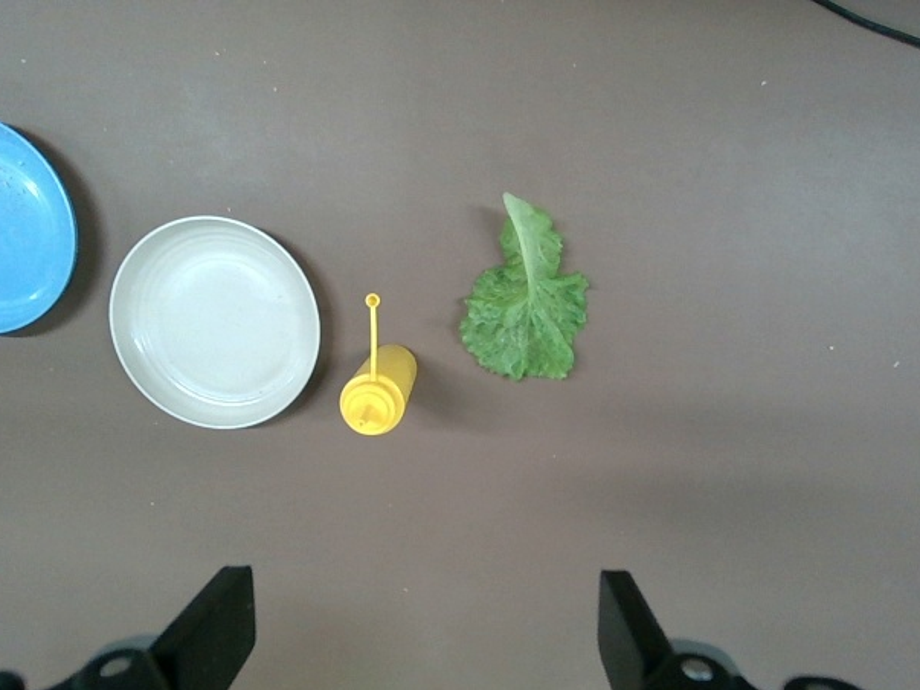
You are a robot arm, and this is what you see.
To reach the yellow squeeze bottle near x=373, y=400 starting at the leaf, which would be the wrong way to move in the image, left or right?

right

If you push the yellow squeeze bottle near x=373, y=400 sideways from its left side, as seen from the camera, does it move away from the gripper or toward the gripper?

toward the gripper

